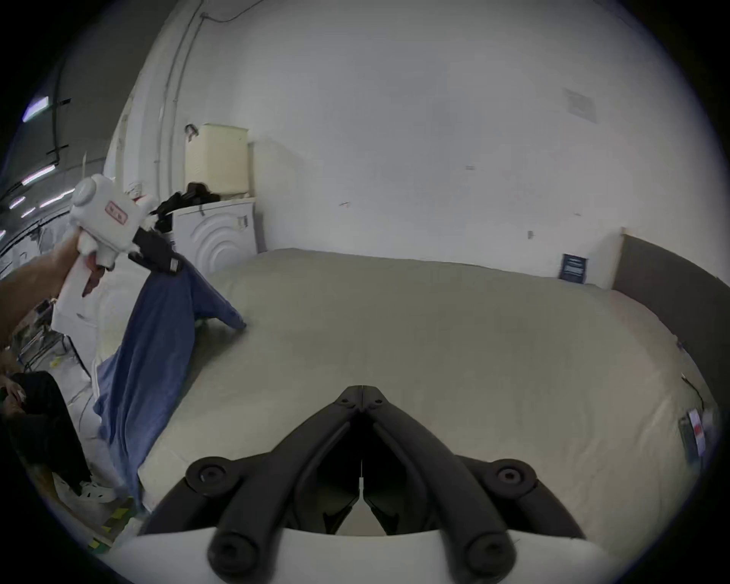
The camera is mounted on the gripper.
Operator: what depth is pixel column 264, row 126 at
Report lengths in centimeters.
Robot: 106.8 centimeters.
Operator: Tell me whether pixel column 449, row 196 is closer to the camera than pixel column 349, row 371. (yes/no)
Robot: No.
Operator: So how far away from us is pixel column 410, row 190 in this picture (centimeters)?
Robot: 96.5 centimeters.
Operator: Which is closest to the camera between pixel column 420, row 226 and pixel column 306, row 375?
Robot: Pixel column 306, row 375.
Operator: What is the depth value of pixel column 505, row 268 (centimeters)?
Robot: 93.4 centimeters.
